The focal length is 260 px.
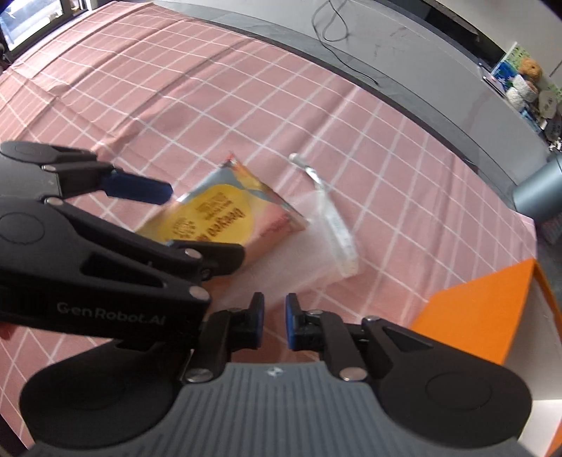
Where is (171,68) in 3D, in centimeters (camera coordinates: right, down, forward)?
(-13.8, -22.0, 27.3)

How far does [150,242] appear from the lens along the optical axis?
0.09m

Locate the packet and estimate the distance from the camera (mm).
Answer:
(218,218), 169 mm

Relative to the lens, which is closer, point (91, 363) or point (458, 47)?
point (91, 363)

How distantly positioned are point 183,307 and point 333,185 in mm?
193

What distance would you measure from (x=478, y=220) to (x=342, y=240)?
0.686 ft

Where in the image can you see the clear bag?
(316, 253)

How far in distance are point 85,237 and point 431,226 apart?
0.924 ft

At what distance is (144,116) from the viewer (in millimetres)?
236

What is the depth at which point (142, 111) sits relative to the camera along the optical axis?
0.785 ft

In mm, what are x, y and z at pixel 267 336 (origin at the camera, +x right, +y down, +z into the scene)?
(-7, 72, 181)

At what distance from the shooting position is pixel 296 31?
106.6cm

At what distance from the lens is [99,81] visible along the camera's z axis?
0.25 meters

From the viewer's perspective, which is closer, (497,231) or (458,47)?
(497,231)

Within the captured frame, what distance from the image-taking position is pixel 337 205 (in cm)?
23.0

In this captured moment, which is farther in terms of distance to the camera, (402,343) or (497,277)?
(497,277)

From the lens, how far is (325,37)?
1.02 meters

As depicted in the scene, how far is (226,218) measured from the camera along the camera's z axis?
17.1 centimetres

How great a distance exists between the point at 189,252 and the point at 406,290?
19.0 centimetres
